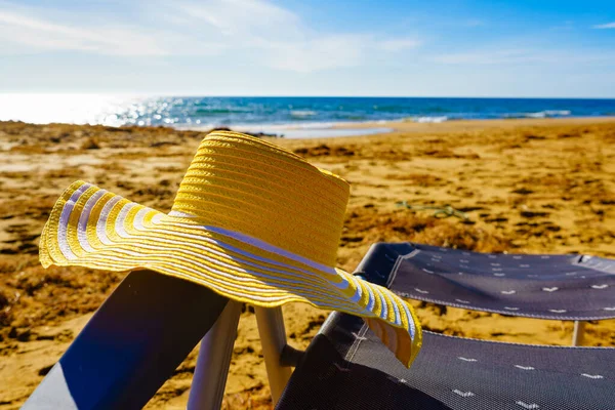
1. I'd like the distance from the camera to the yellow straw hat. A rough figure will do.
Around 651 mm.
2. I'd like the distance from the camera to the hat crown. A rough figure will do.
Around 676 mm.
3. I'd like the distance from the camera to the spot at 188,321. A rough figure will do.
Around 579 mm.
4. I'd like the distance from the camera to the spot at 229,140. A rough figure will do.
Around 695 mm.
